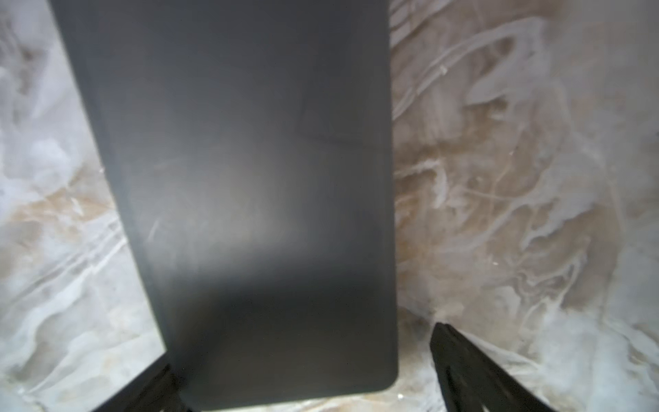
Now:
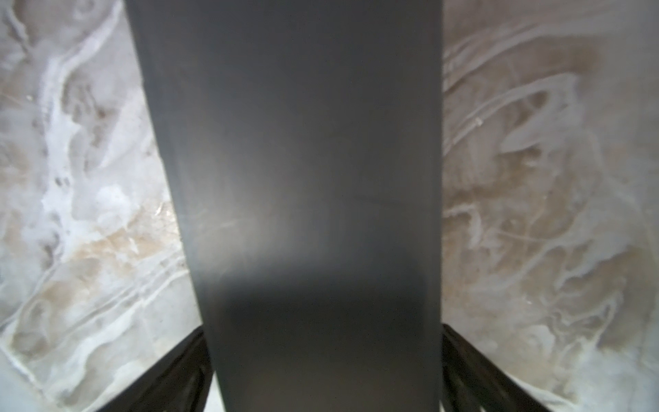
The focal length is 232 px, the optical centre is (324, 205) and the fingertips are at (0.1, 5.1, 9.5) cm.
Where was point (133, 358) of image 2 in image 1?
[87, 328]
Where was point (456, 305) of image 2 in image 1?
[422, 267]
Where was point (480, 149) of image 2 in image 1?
[445, 100]
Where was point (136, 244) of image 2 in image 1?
[80, 206]
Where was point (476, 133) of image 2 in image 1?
[440, 83]
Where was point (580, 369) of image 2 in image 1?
[545, 330]
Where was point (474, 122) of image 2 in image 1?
[439, 70]
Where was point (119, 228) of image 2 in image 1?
[60, 187]
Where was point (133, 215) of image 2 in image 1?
[74, 172]
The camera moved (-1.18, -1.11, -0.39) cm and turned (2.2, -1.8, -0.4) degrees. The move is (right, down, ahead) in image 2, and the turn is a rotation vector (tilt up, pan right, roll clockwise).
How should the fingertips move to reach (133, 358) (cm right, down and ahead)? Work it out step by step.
In image 1: (87, 328)
Lens distortion: small
Corrected for the turn = (87, 328) rotated by (-2.2, 1.8, 0.4) degrees = (96, 334)
Disparity in x = 96 - 133 = -37 px
Pixels from centre = 96 - 324 = -228 px
Depth = (focal length × move right - pixels from centre × move ahead) / disparity = (232 × (-1.18) - (-228) × (-0.39)) / (-37) = (-273.76 - 88.92) / (-37) = -362.68 / (-37) = 9.8 cm
Right of the camera ≈ -8.1 cm
Down from the camera ≈ 6.1 cm
From the fingertips = (right, down, depth) - fingertips = (-8.1, 6.1, 9.8) - (0.1, 5.1, 9.5) = (-8.2, 1.0, 0.3) cm
Would closing now pinch that exact spot? no
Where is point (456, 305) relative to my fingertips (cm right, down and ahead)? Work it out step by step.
In image 1: (422, 267)
Lens distortion: small, but non-square pixels can throw off triangulation
Depth ≈ 9.4 cm
Right of the camera ≈ 5.4 cm
Down from the camera ≈ 3.8 cm
From the fingertips = (right, down, depth) - fingertips = (5.4, 3.8, 9.4) - (0.1, 5.1, 9.5) = (5.3, -1.3, -0.1) cm
Would closing now pinch that exact spot? no
